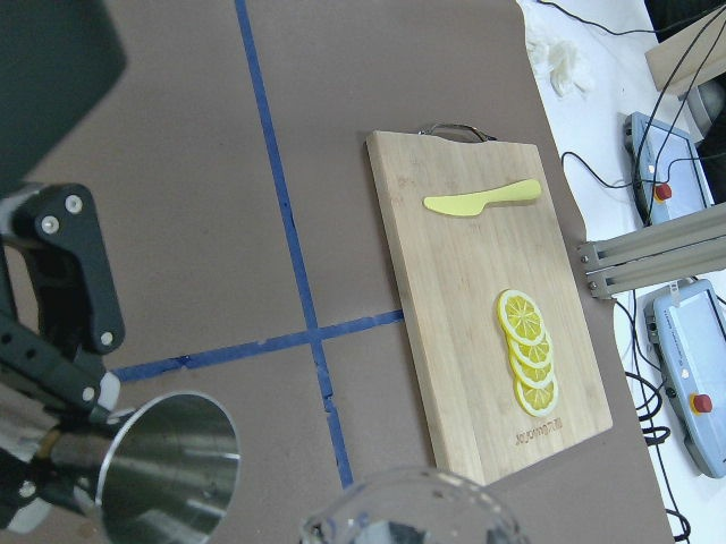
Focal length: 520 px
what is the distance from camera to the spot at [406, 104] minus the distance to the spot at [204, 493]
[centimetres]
about 36.5 centimetres
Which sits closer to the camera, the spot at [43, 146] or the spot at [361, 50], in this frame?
the spot at [43, 146]
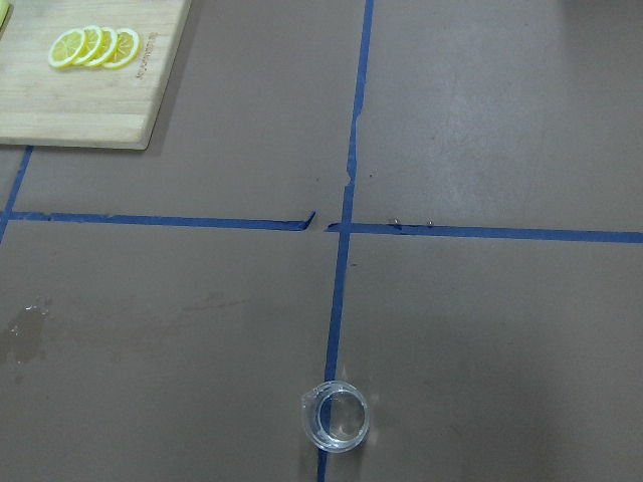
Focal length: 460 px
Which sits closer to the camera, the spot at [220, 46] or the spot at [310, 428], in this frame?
the spot at [310, 428]
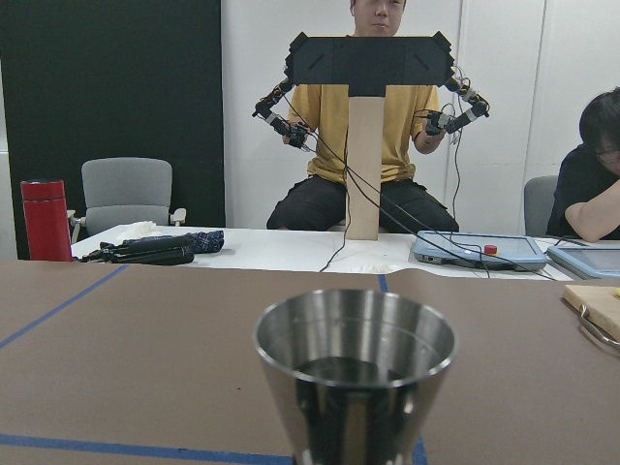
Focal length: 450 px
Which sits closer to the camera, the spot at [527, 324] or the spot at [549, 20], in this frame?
the spot at [527, 324]
